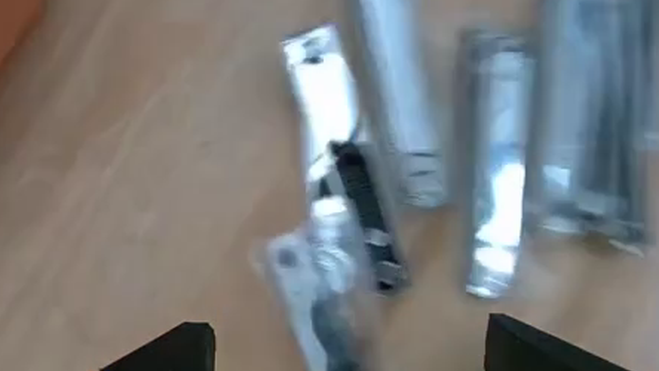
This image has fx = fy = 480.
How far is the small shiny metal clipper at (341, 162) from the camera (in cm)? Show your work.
Real span: about 2.4 cm
Opposite edges: (305, 170), (380, 155)
Span in pixels = sqrt((380 - 305)^2 + (170 - 155)^2) = 76 px
Distance from the camera = focal length * real span / span in pixels = 480 * 2.4 / 76 = 15.2 cm
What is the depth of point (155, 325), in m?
0.145
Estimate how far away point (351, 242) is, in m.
0.146
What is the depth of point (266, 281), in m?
0.147
